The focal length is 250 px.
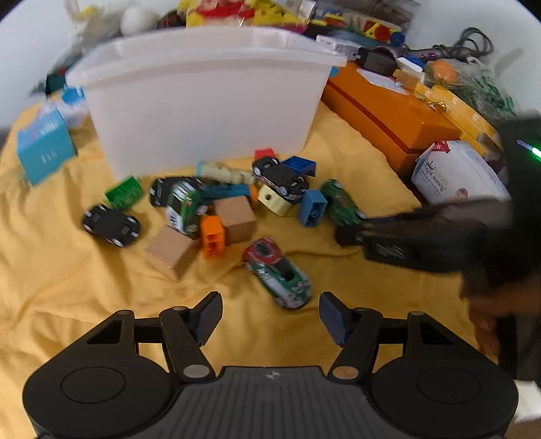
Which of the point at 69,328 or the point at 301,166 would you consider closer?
the point at 69,328

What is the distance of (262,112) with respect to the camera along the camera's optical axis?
9.32 inches

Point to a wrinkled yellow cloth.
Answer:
(61, 269)

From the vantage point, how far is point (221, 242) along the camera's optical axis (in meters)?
0.199

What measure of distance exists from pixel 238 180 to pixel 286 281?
0.111 metres

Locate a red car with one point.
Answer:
[275,269]

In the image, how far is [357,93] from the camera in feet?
1.146

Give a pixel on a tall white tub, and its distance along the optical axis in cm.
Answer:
[203,101], 20.0 cm

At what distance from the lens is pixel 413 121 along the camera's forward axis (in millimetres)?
271

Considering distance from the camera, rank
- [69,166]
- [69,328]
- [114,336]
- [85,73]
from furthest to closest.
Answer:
[69,166]
[69,328]
[85,73]
[114,336]

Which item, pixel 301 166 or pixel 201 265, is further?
pixel 301 166

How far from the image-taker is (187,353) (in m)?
0.069

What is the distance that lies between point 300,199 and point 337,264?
71 millimetres

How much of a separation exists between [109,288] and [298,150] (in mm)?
263

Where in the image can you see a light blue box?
(43,148)

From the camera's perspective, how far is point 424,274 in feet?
0.742

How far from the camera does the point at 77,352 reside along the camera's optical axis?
5.6cm

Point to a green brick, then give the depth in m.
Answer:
(122,192), 0.214 m

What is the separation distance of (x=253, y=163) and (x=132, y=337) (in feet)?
0.721

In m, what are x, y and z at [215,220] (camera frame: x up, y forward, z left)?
(0.016, 0.197, 0.044)

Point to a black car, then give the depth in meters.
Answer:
(111, 224), 0.196 meters

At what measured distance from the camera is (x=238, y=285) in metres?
0.197

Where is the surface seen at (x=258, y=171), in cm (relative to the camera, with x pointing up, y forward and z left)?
(7.0, 24.9, 1.3)
